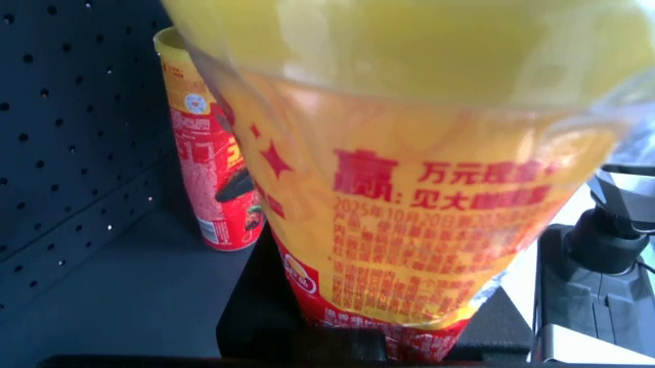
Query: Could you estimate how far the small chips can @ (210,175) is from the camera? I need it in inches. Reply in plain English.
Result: The z-distance from the camera to the small chips can @ (210,175) is 9.8 in.
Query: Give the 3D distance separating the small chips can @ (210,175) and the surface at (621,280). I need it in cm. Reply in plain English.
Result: Straight-line distance, the small chips can @ (210,175) to the surface at (621,280): 53.6 cm.
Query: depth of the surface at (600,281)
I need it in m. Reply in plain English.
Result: The estimated depth of the surface at (600,281) from the camera is 0.447 m.
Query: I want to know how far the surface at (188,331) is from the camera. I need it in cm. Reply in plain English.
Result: The camera is separated from the surface at (188,331) by 25.1 cm.
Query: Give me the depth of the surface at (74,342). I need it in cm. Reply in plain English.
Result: Looking through the camera, the surface at (74,342) is about 23.0 cm away.
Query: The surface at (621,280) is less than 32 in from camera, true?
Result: yes
